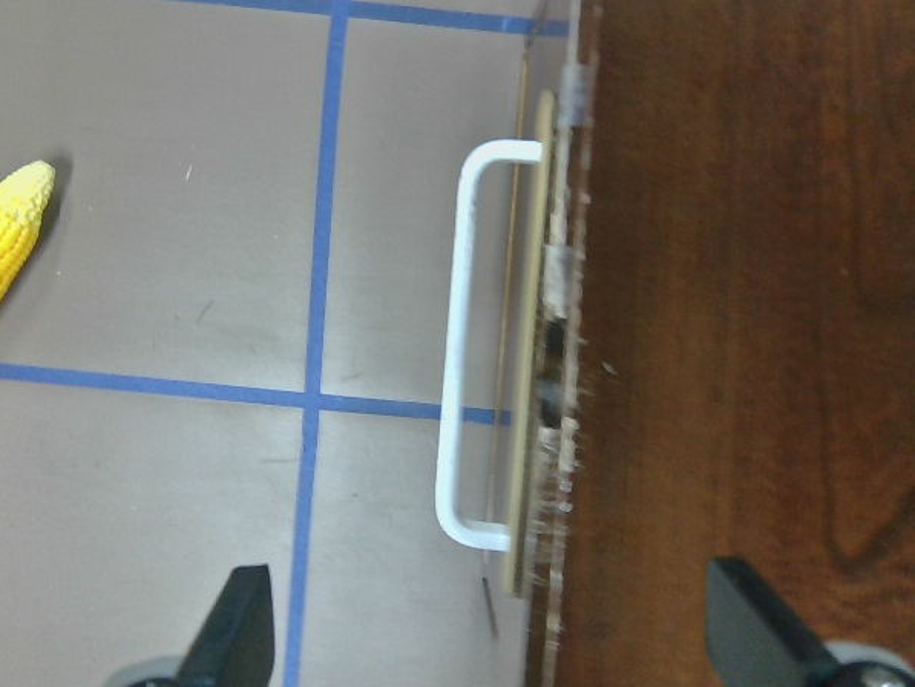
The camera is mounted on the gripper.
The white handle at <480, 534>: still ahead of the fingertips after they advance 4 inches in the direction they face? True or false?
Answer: true
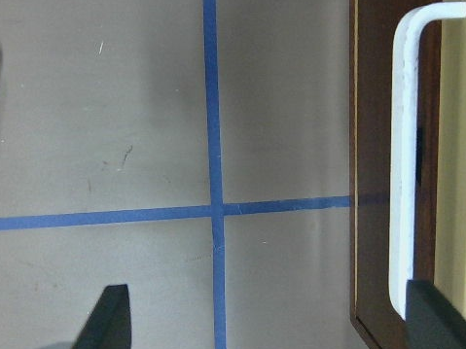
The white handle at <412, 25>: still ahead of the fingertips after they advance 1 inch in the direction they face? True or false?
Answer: true
